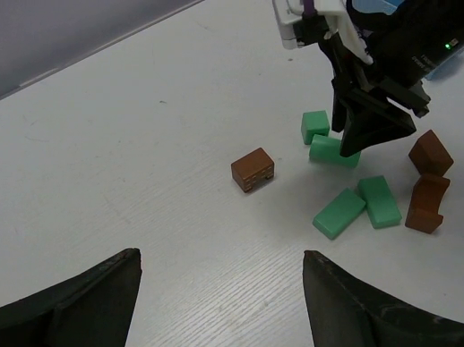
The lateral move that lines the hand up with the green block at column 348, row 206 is 14 centimeters right.
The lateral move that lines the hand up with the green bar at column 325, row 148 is 12 centimeters right.
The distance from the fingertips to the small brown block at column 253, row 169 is 28 centimeters.
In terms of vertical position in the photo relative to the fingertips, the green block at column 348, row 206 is further up.
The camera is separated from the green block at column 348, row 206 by 40 centimeters.
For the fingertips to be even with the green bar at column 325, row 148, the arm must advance 26 centimeters.
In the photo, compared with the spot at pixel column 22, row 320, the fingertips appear higher.
